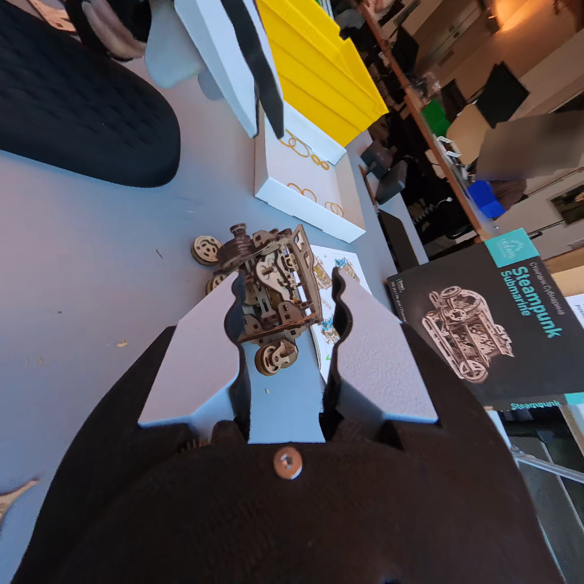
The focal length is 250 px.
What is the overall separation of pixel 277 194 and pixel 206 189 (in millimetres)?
80

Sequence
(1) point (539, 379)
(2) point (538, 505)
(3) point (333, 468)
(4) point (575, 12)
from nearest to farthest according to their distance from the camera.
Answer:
(3) point (333, 468) → (1) point (539, 379) → (2) point (538, 505) → (4) point (575, 12)

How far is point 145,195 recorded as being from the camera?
0.680ft

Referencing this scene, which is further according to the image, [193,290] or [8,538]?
[193,290]

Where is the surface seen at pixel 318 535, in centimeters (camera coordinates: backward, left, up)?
(-4.1, -0.4, -4.1)

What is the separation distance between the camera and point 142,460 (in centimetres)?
5.4

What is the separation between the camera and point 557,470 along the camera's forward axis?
0.330m

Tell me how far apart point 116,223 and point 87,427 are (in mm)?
171

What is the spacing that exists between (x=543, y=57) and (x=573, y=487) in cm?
704.9

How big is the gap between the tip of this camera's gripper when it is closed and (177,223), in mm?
127

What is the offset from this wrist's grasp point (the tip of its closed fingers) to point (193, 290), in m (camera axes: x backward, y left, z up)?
(-0.047, 0.079, -0.012)

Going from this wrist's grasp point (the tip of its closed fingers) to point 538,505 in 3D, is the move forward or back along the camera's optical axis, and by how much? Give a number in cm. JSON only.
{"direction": "forward", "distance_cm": 201.4}

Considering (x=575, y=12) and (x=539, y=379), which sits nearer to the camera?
(x=539, y=379)

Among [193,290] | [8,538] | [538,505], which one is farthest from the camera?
[538,505]

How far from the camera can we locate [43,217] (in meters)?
0.158

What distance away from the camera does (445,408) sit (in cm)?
6.4

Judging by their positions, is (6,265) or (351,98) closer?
(6,265)

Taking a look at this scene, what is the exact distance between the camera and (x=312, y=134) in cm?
40.8

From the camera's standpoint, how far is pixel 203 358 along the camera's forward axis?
78mm

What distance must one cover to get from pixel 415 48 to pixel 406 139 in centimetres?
55.5

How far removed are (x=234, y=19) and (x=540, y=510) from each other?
11.975 ft

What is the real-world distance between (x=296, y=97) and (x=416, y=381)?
0.454 m

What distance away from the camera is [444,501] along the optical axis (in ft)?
0.147

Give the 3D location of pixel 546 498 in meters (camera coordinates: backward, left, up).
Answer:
(-2.312, -2.398, -1.950)

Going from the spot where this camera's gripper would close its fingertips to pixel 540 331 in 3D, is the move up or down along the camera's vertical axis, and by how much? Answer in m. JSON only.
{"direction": "down", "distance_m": 0.057}

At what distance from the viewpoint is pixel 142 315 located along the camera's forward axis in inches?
6.73

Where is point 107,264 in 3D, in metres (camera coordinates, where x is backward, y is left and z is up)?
(-0.170, 0.128, 0.019)
